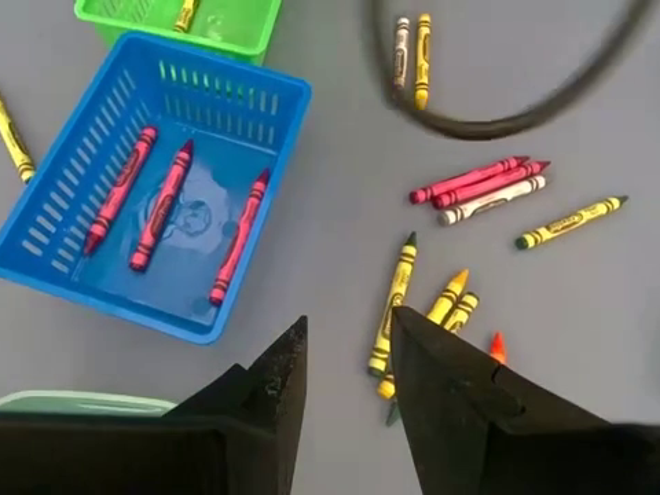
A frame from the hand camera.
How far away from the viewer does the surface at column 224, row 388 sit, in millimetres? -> 64 mm
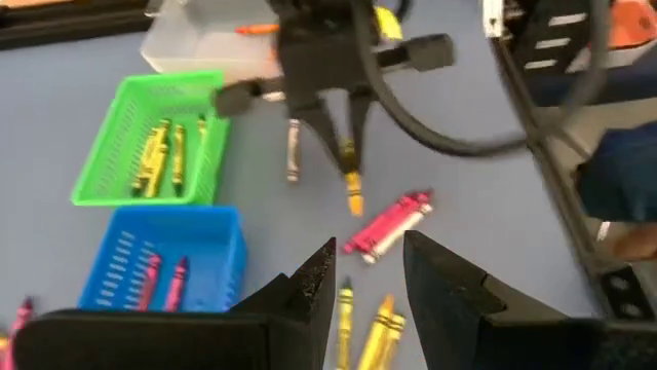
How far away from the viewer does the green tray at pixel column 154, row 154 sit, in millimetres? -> 358 mm
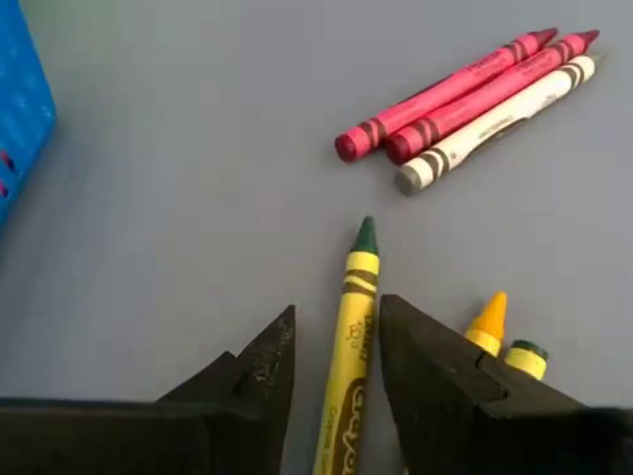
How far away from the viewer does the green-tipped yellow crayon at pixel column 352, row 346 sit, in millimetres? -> 100 mm
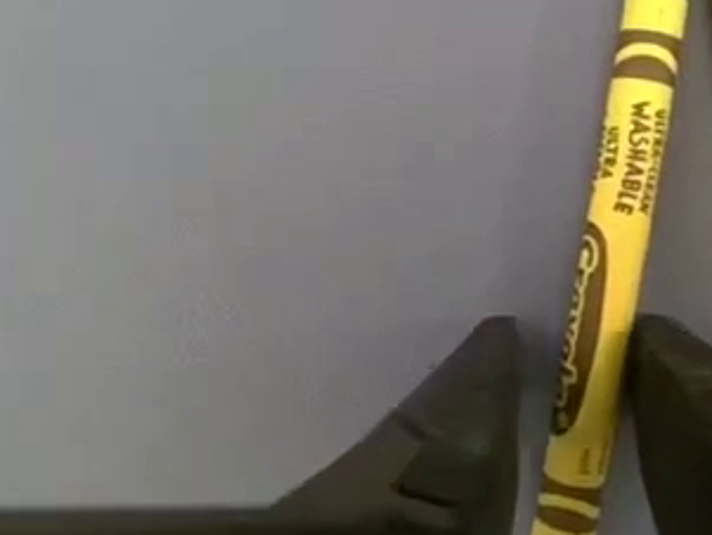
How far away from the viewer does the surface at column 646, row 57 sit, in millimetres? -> 89 mm
